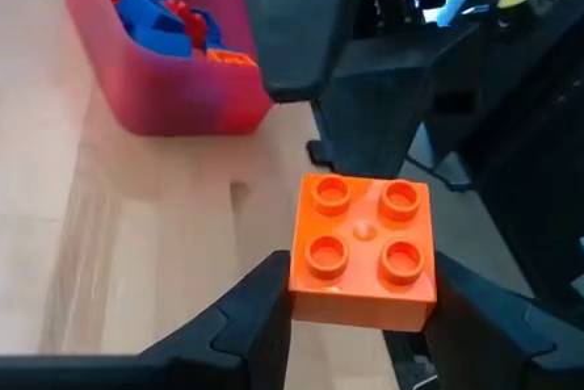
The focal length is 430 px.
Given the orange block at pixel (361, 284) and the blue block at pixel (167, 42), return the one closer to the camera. orange block
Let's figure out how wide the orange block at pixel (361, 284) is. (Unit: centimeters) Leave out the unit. 3.1
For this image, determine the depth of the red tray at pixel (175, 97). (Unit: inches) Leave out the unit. 10.6
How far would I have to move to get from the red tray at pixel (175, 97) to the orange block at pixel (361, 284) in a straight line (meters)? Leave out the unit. 0.220
